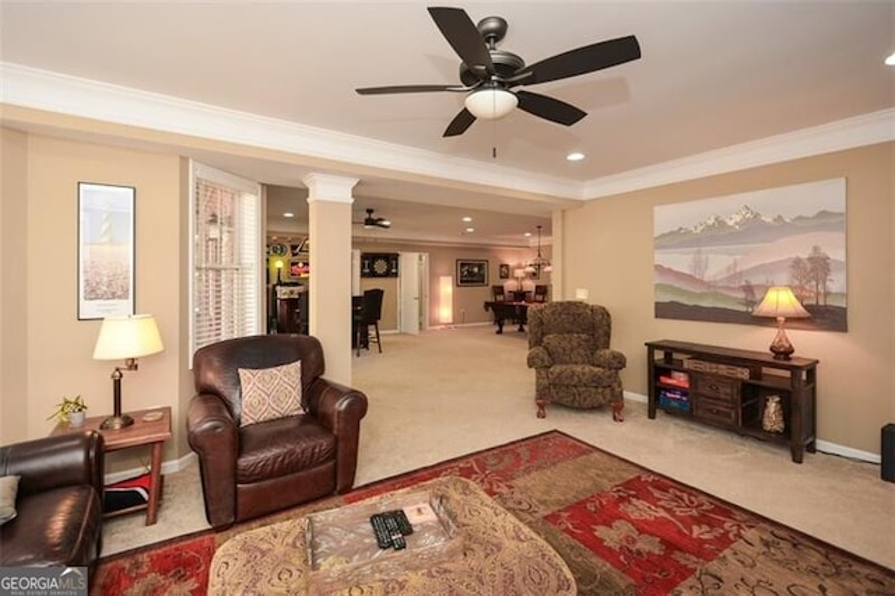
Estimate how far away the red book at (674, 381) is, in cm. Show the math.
Endpoints: (658, 378), (689, 382)
True span ≈ 29.2 cm
Apparent span = √((689 - 658)² + (382 - 378)²) = 31 px
Focal length ≈ 410 px
Distance from the camera = focal length · true span / apparent span = 410 · 29.2 / 31 = 386.2 cm
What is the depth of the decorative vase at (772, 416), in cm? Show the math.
Endpoints: (773, 394), (773, 433)
True span ≈ 31.2 cm
Apparent span = 433 - 394 = 39 px
Distance from the camera = focal length · true span / apparent span = 410 · 31.2 / 39 = 328.0 cm
